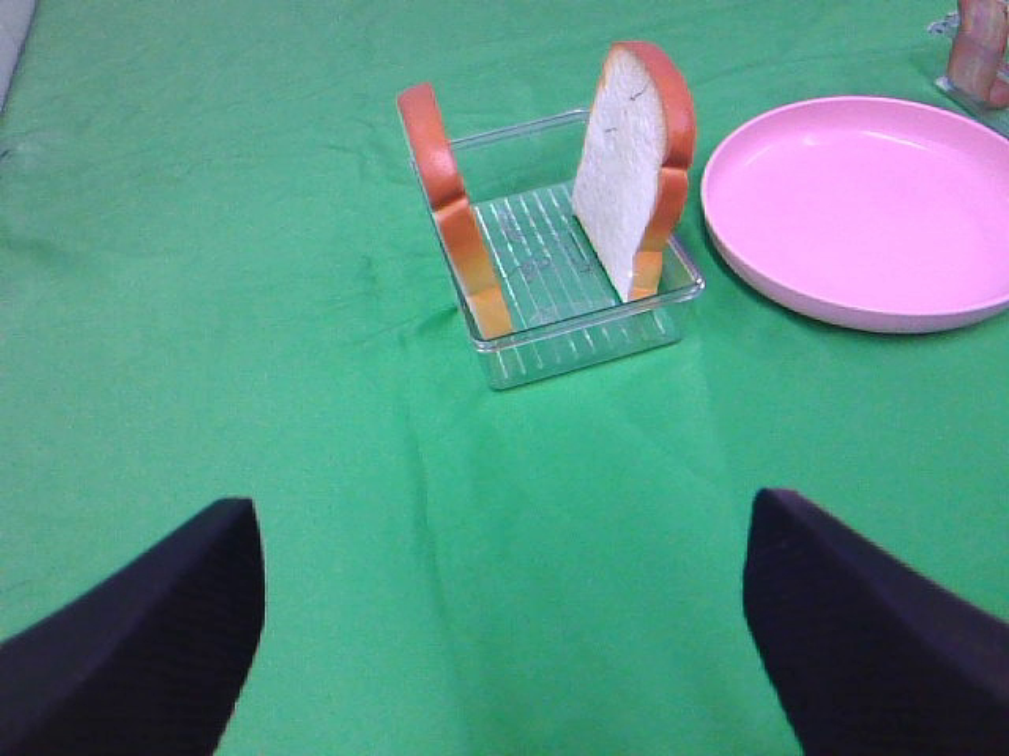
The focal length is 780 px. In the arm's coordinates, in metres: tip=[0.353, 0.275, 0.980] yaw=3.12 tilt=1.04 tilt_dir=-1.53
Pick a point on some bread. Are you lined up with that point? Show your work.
Bread: pixel (628, 197)
Spot straight below the gripper: below the picture
Gap right in the picture ≈ 0.061 m
Gap up in the picture ≈ 0.298 m
Picture right, in the arm's axes = (cos(yaw), sin(yaw)) = (cos(3.12), sin(3.12)) = (-1.000, 0.022)
Picture up, in the arm's axes = (-sin(yaw), cos(yaw)) = (-0.022, -1.000)
Move = gap right * picture right + gap up * picture up = 0.061 * (-1.000, 0.022) + 0.298 * (-0.022, -1.000) = (-0.068, -0.297) m
New position = tip + move = (0.353, 0.275) + (-0.068, -0.297) = (0.285, -0.022) m
Length of the move = sqrt((-0.068)^2 + (-0.297)^2) = 0.305 m
Lined up (within 0.02 m)? 0.305 >= 0.02, so no
